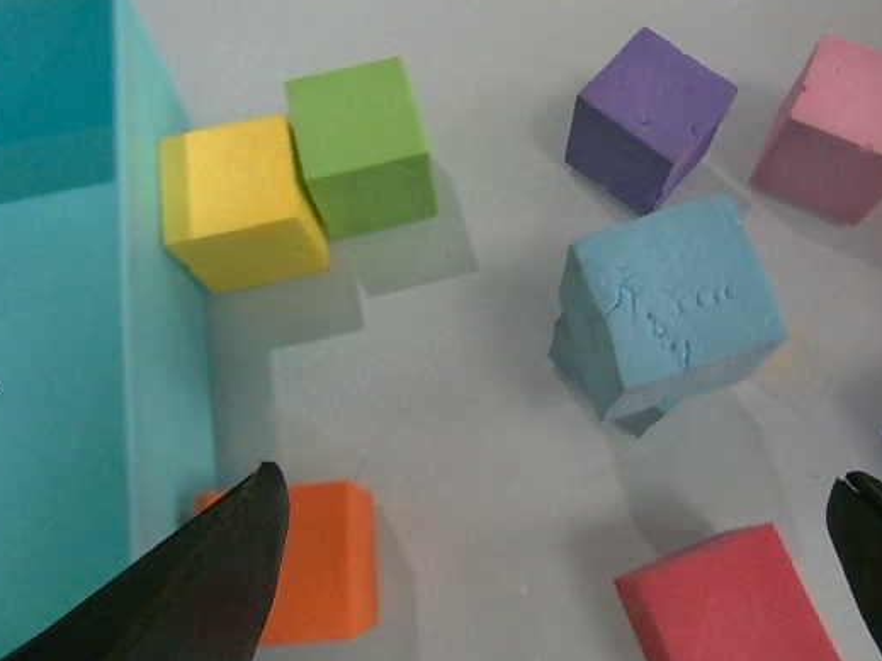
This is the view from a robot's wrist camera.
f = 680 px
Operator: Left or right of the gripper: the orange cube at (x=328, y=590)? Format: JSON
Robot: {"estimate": "left"}
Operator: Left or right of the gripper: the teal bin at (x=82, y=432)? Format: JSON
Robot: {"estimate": "left"}
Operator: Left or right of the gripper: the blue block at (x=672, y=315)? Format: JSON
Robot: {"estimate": "right"}
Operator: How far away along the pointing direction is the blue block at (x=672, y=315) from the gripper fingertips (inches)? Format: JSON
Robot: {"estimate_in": 5.3}
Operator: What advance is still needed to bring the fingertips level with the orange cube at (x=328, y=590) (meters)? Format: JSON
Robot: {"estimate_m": 0.097}
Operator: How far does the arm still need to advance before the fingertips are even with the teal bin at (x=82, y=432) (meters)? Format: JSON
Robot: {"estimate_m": 0.190}
